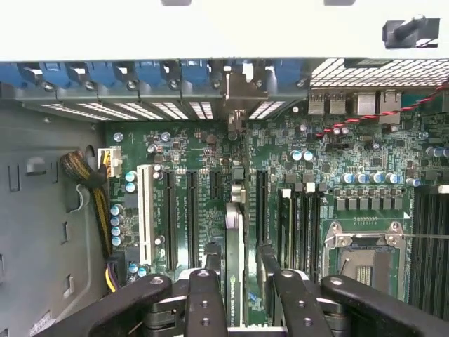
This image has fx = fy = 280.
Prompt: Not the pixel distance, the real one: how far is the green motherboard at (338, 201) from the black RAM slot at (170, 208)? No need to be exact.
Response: 15 cm

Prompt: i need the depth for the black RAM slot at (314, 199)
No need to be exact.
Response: 24 cm

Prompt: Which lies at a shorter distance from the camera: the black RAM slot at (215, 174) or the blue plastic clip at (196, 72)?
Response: the blue plastic clip

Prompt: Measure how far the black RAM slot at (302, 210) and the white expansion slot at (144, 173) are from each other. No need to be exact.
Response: 14 cm

